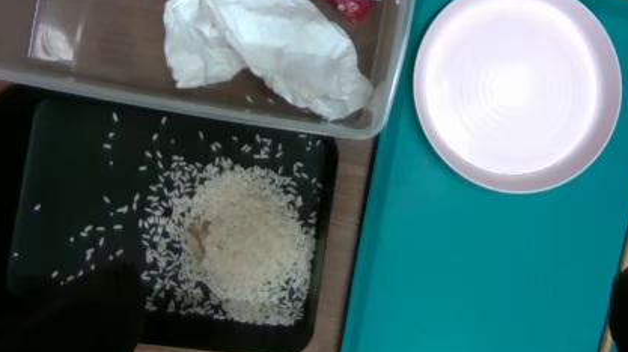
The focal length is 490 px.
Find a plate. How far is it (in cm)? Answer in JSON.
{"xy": [517, 63], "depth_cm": 44.4}
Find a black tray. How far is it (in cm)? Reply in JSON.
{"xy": [68, 179], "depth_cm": 40.7}
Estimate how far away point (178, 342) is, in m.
0.401
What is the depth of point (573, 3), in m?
0.432
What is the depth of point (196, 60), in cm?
39.9
